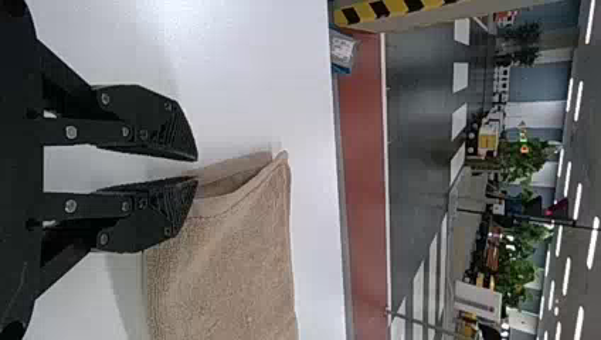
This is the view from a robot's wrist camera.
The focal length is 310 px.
1. The spot at pixel column 357, row 319 — depth in feet? Reply in plain English.
The spot at pixel column 357, row 319 sits about 8.9 feet away.
2. Work out which of the spot at pixel column 458, row 46 and the spot at pixel column 529, row 162 is closer to the camera. Reply in plain English.
The spot at pixel column 458, row 46 is nearer the lens.
3. Distance of the spot at pixel column 182, row 89 from the lens in feet? Reply in plain English.
About 0.8 feet from the camera.
4. The spot at pixel column 400, row 233 vs the spot at pixel column 493, row 146: is the first one nearer the camera?
yes
5. How long would a straight line from the spot at pixel column 182, row 89 to the spot at pixel column 529, row 162 be in feet? Reply in plain English.
That's roughly 30.4 feet.
6. distance from camera to the spot at pixel column 569, row 233 in feet? Reply in plain English.
About 29.1 feet from the camera.
7. what's the real distance the spot at pixel column 400, row 233 to the spot at pixel column 458, row 46
I need it in feet. Reply in plain English.
Close to 14.7 feet.
